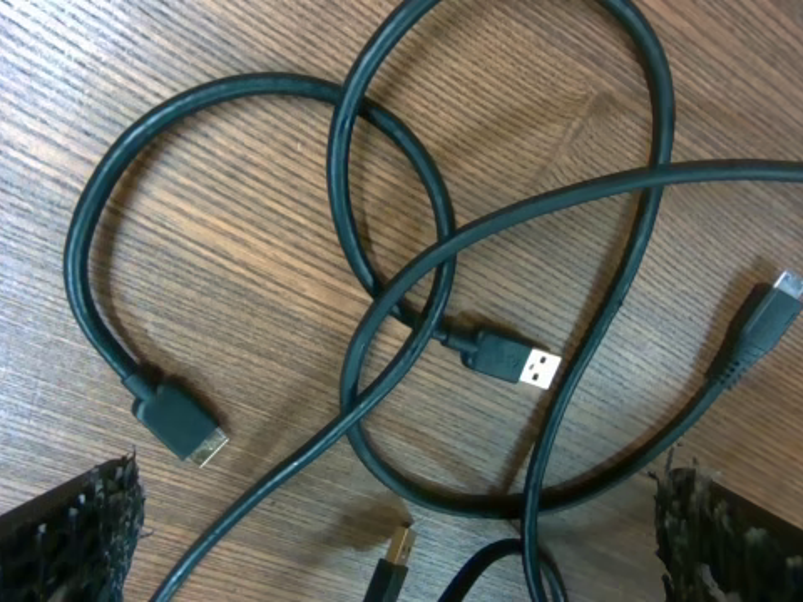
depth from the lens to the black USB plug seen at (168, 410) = 15.4 cm
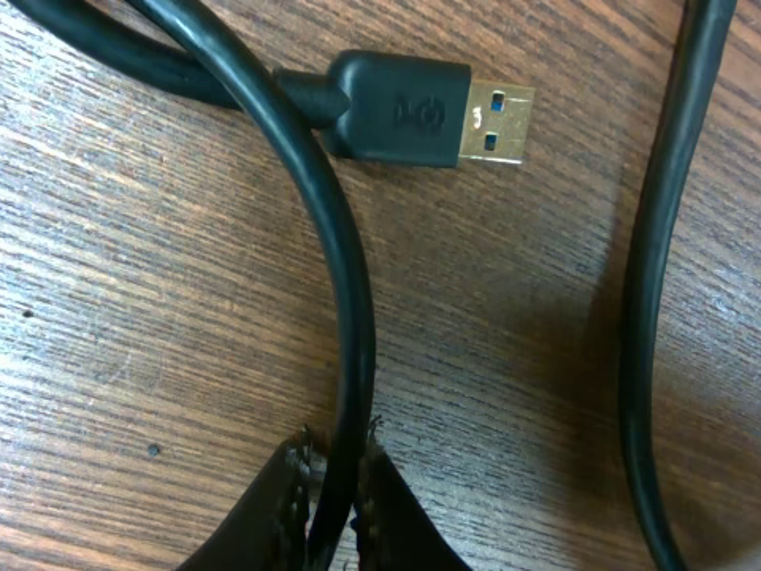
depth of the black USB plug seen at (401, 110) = 7.6 cm
